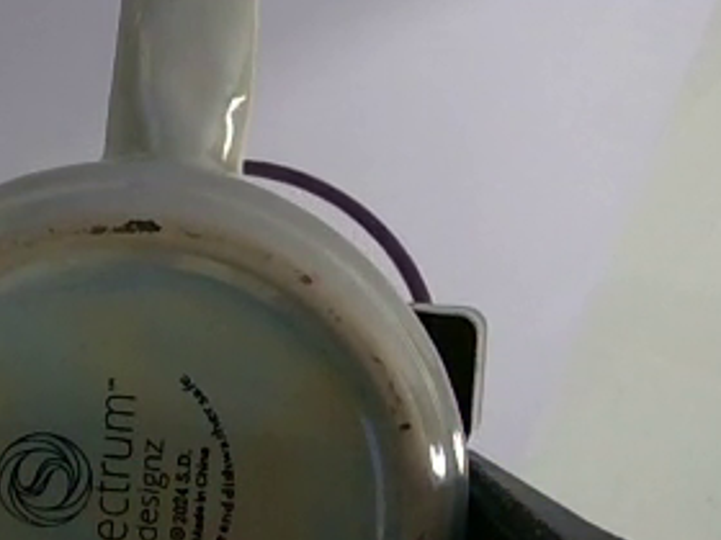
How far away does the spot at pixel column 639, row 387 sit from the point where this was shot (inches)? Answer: 41.8 inches
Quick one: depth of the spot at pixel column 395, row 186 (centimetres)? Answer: 81.9 centimetres
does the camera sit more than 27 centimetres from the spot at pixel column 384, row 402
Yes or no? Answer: No
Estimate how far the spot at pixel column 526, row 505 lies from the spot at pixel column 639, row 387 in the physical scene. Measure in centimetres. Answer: 98.2 centimetres
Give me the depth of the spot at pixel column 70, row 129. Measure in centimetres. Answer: 71.4 centimetres
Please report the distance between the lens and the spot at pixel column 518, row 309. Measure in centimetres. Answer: 91.1 centimetres
